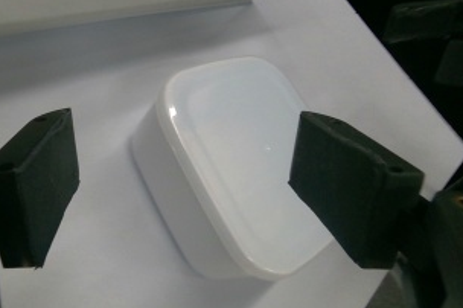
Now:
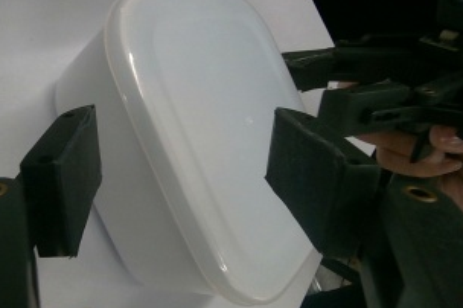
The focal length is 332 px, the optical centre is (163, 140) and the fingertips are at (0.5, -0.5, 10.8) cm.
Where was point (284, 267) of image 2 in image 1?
[303, 254]
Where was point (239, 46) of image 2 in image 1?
[262, 93]
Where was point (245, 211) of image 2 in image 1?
[267, 214]
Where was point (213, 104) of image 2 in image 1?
[237, 139]
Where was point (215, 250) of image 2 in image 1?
[239, 243]
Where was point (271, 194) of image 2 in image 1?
[296, 199]
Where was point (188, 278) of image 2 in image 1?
[229, 266]
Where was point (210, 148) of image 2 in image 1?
[235, 171]
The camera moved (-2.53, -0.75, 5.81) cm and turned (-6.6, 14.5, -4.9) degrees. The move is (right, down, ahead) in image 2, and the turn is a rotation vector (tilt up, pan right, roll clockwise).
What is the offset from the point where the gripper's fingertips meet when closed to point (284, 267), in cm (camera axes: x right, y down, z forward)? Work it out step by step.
Match in image 1: (303, 254)
Lens distortion: small
Corrected for the turn = (303, 254) rotated by (6.6, -14.5, 4.9) degrees = (202, 214)
Shift in x = 202 − 284 = -82 px
Pixels from centre = 202 − 163 = 39 px
Depth = (focal length × move right − pixels from centre × move ahead) / shift = (332 × (-2.53) − 39 × 5.81) / (-82) = (-839.96 − 226.59) / (-82) = -1066.55 / (-82) = 13.0 cm
Right of the camera = (x − centre x) × depth / focal length = (284 − 163) × 13.0 / 332 = 4.7 cm
Down from the camera = (y − centre y) × depth / focal length = (267 − 140) × 13.0 / 332 = 5.0 cm
Offset = (right, down, depth) − fingertips = (4.7, 5.0, 13.0) − (0.5, -0.5, 10.8) = (4.2, 5.5, 2.2) cm
If I closed now, would that point be between the fingertips? no
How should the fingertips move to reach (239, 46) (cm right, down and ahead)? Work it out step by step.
Match in image 1: (262, 93)
Lens distortion: small
Corrected for the turn = (262, 93) rotated by (6.6, -14.5, 4.9) degrees = (181, 61)
Shift in x = 181 − 239 = -58 px
Pixels from centre = 181 − 163 = 18 px
Depth = (focal length × move right − pixels from centre × move ahead) / shift = (332 × (-2.53) − 18 × 5.81) / (-58) = (-839.96 − 104.58) / (-58) = -944.54 / (-58) = 16.3 cm
Right of the camera = (x − centre x) × depth / focal length = (239 − 163) × 16.3 / 332 = 3.7 cm
Down from the camera = (y − centre y) × depth / focal length = (46 − 140) × 16.3 / 332 = -4.6 cm
Offset = (right, down, depth) − fingertips = (3.7, -4.6, 16.3) − (0.5, -0.5, 10.8) = (3.2, -4.1, 5.5) cm
If I closed now, would that point be between the fingertips? no
